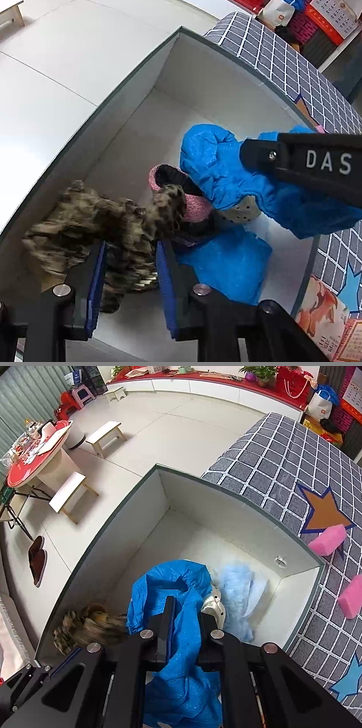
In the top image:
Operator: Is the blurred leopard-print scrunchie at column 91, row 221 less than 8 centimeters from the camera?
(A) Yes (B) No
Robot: B
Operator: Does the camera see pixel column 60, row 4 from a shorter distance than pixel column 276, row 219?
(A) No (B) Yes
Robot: A
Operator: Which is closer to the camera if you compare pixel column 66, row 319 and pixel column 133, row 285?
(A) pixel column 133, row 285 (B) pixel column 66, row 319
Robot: B
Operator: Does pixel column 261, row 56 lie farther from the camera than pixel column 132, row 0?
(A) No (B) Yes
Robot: A
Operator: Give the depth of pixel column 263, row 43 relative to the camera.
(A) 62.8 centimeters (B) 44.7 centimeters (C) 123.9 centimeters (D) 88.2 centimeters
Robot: B
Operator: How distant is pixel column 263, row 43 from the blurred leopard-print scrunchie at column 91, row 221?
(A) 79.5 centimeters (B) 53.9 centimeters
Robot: B
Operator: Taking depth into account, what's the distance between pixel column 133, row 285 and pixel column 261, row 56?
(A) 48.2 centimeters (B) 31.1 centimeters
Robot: A
